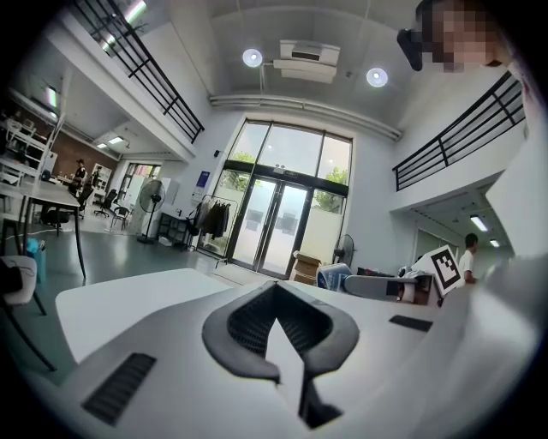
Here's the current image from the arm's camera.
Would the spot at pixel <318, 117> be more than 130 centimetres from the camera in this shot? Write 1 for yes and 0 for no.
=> 1
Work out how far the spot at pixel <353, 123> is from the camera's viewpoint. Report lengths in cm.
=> 299.8 centimetres
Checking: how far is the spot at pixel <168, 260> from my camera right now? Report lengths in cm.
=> 202.3 centimetres
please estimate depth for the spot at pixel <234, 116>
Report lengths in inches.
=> 136.7 inches
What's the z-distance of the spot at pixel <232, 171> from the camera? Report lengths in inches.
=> 138.6 inches
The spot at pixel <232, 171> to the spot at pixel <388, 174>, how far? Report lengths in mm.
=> 4458 millimetres
